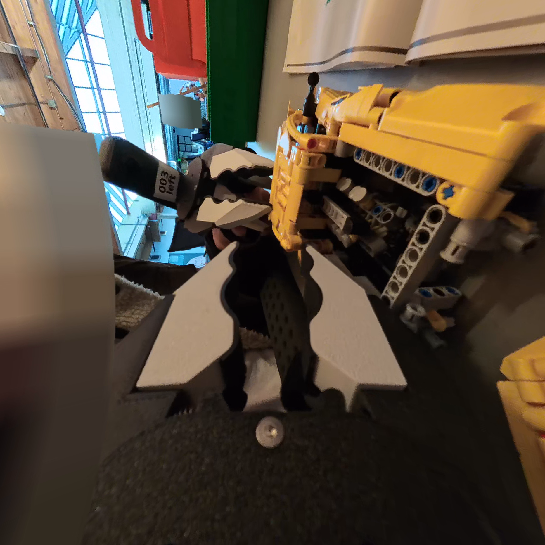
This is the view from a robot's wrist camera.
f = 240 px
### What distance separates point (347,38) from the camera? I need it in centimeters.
15.3 centimeters

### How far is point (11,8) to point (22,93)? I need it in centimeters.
100.7 centimeters

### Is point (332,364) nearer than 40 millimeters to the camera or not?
no

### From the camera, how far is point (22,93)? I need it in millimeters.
3616 millimeters

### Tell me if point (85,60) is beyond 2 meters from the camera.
yes

